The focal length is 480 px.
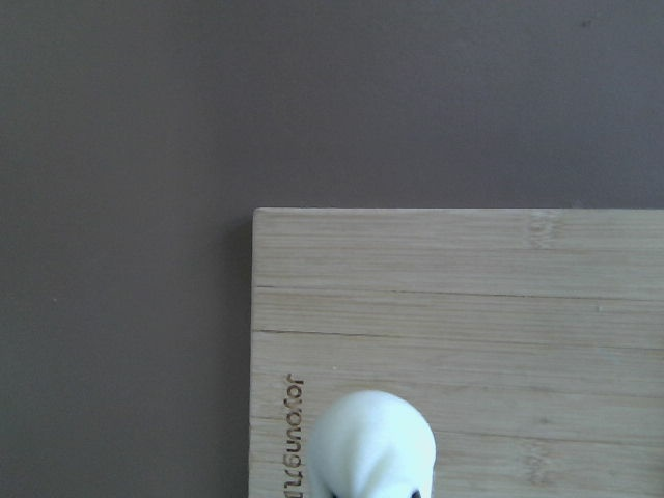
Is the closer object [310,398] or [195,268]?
[310,398]

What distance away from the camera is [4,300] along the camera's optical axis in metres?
0.29

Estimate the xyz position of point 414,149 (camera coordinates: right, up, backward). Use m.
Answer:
(0.043, 0.052, -0.255)

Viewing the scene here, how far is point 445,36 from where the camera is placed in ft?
0.83

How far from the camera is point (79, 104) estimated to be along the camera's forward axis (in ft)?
0.93

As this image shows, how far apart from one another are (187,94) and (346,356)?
17.1cm

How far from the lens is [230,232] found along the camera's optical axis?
0.27m

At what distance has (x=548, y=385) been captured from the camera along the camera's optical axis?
0.23 meters

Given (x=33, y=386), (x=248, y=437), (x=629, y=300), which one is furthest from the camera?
(x=33, y=386)

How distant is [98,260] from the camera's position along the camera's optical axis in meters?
0.28

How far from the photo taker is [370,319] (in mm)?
241

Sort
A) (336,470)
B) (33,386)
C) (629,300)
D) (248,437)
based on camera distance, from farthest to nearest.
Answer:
(33,386)
(248,437)
(629,300)
(336,470)

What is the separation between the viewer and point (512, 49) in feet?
0.81

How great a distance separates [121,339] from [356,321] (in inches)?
5.56

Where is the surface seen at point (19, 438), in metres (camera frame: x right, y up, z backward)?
(-0.191, -0.116, -0.290)

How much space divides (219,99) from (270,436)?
0.19m

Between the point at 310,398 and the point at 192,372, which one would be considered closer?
the point at 310,398

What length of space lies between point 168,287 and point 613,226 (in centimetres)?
23.4

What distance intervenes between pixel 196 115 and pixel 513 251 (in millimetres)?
186

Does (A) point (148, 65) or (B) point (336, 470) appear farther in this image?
(A) point (148, 65)

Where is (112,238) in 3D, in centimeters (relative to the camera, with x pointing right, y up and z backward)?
(-12.9, 0.5, -28.1)

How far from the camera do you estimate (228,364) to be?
270mm

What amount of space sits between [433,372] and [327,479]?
0.332 feet
